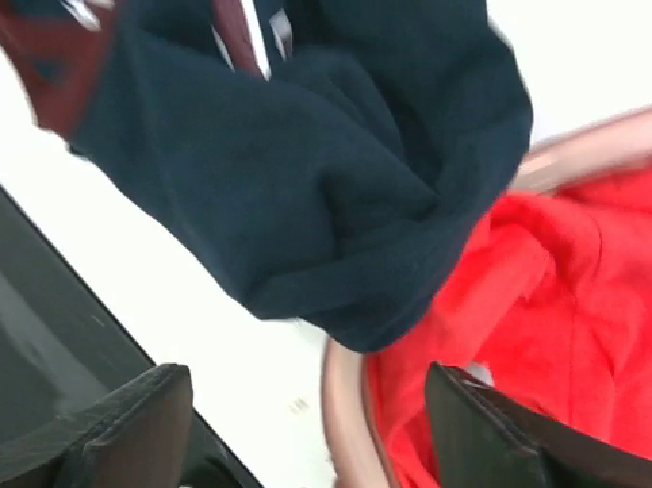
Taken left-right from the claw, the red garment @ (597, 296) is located 136mm to the right.
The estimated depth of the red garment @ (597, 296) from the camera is 245mm.
